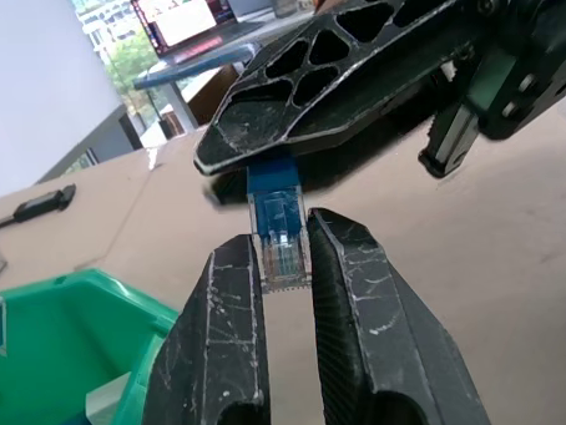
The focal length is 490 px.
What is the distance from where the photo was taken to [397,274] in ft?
0.244

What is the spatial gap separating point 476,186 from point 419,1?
0.225m

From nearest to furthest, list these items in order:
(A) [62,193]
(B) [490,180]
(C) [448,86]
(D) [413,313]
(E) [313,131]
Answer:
(D) [413,313] → (E) [313,131] → (C) [448,86] → (B) [490,180] → (A) [62,193]

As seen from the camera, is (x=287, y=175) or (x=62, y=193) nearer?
(x=287, y=175)

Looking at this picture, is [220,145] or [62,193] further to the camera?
[62,193]

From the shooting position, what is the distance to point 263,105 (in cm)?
10.2

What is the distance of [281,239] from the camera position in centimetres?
9.6

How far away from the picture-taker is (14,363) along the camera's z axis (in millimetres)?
237

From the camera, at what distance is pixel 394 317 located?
67 mm

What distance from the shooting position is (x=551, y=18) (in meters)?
0.105

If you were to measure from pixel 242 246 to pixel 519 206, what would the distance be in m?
0.235

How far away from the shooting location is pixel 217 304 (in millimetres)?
69

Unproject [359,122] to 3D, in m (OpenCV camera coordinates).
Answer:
(0.015, -0.018, 0.099)

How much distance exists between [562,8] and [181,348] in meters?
0.101

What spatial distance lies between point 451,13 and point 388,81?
1.9 centimetres

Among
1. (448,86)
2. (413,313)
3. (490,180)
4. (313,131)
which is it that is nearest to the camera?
(413,313)

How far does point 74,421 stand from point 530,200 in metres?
0.262

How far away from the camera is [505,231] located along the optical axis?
266mm

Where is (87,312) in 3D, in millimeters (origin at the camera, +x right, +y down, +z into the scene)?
(-90, 46, 221)

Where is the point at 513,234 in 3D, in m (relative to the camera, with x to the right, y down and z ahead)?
(0.116, 0.011, 0.261)

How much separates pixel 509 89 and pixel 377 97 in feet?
0.113

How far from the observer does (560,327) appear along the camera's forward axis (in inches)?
8.06

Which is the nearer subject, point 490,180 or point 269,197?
point 269,197
